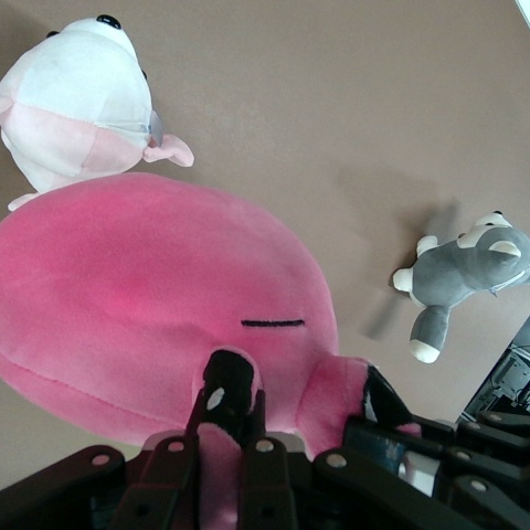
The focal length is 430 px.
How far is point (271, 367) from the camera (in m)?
0.174
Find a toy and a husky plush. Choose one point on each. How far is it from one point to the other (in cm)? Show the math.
Toy: pixel (119, 282), depth: about 17.8 cm
Husky plush: pixel (490, 258), depth: about 61.8 cm
Offset across the image: about 39.7 cm
Depth offset = 61.8 - 17.8 = 44.0 cm
Total distance = sqrt(offset across the image^2 + depth offset^2) = sqrt(39.7^2 + 44.0^2) = 59.3 cm
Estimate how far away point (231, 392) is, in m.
0.137
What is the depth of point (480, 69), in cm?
65.1
